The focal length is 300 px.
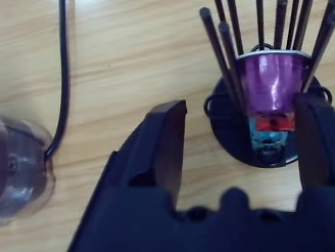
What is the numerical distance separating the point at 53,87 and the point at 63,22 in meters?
0.074

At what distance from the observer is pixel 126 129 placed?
1.044 ft

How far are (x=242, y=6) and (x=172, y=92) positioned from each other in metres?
0.118

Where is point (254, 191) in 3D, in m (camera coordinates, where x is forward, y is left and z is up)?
(0.269, -0.078, -0.060)

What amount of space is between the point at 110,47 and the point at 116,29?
0.87 inches

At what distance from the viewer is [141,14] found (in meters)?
0.342

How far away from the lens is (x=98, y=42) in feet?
1.149

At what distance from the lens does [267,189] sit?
0.871 feet

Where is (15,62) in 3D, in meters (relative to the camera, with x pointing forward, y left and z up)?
(0.374, 0.164, 0.070)

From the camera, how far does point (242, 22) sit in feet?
1.005

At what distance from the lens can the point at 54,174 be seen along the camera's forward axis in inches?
13.03

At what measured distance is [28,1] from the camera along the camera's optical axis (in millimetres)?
389

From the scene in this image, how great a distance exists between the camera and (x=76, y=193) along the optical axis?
1.050 feet

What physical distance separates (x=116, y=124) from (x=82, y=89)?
0.184ft

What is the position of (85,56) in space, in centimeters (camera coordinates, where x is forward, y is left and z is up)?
(35.1, 8.6, 7.5)

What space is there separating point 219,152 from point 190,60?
100mm

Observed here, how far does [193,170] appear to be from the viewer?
290 mm
